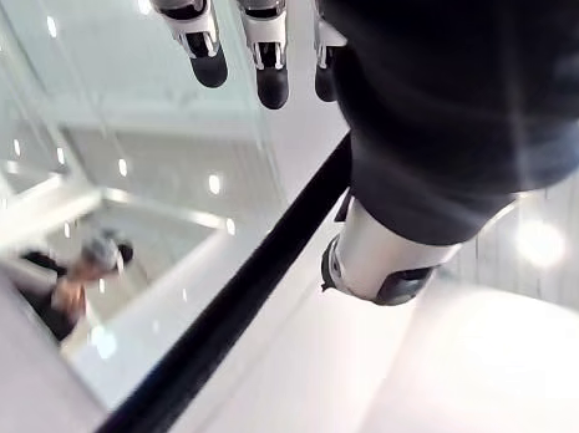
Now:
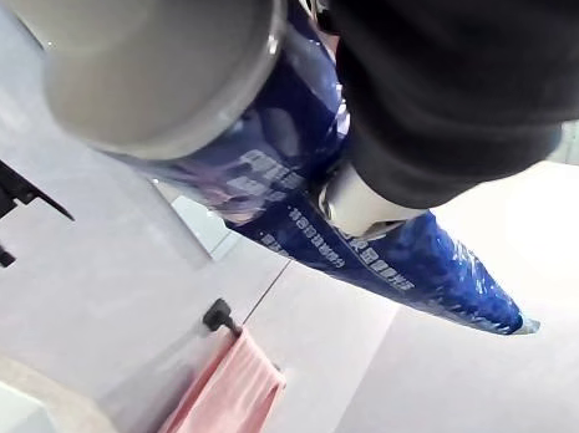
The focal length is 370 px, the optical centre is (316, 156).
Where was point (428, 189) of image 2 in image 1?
on the gripper
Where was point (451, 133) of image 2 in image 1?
on the gripper
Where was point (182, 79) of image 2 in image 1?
out of view
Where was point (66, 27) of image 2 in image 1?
out of view
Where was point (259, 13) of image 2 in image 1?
out of view
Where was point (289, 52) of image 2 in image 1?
out of view
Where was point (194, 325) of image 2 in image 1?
out of view
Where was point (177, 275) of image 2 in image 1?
out of view
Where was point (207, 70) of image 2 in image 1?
out of view
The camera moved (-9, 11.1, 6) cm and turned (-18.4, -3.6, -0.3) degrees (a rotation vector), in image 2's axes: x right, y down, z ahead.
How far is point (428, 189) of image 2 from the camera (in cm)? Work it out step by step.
In image 1: it moves with the camera, so can't triangulate
Depth ≈ 7.8 cm
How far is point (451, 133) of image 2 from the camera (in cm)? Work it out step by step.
In image 1: it moves with the camera, so can't triangulate
Depth ≈ 6.1 cm
